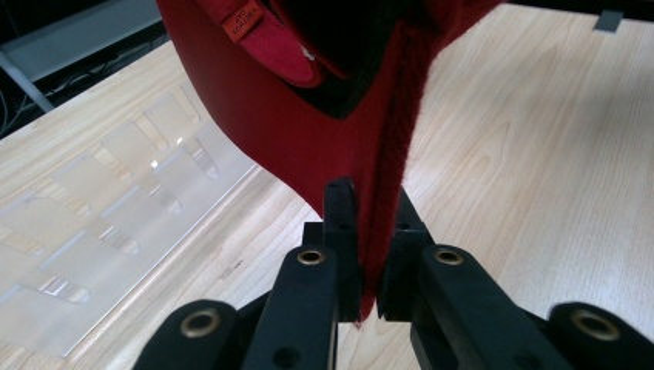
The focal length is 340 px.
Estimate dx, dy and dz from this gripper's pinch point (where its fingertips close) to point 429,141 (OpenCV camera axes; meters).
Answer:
(0.117, -0.062, 0.300)

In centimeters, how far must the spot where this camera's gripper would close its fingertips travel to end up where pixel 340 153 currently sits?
2.1

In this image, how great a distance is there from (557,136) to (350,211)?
1.320 feet

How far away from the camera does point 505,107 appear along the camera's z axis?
0.428 metres

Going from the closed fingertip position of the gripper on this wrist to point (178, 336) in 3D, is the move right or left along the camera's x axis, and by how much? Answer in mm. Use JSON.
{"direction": "left", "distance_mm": 34}

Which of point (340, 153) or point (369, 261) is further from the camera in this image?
point (340, 153)

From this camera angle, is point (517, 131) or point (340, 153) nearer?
point (340, 153)

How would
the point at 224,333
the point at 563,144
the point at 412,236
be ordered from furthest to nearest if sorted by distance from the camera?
the point at 563,144 > the point at 412,236 > the point at 224,333

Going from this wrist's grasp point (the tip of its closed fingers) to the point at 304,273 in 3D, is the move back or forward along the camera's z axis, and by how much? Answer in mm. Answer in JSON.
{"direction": "back", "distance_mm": 46}

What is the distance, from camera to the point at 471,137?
16.01 inches

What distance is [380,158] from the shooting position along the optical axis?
67mm

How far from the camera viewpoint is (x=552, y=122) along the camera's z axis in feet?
1.316

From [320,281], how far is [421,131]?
15.29 inches

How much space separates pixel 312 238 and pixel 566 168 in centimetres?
37.8

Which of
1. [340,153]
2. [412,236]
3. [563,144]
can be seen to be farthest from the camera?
[563,144]

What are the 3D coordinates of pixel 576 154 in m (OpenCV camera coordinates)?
(0.277, -0.034, 0.369)

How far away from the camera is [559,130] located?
393mm

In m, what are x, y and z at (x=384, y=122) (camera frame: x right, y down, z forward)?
(0.011, -0.012, 0.063)

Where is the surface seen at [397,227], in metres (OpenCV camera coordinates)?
(0.017, 0.010, 0.083)

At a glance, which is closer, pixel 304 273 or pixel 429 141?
pixel 304 273

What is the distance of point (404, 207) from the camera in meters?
0.091

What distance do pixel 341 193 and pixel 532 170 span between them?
0.344 metres

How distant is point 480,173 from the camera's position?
37.5 centimetres

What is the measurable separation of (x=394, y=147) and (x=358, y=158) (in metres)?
0.025

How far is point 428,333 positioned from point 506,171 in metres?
0.347

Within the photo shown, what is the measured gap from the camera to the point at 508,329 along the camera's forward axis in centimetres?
5.4

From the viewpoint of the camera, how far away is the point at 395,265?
80 mm
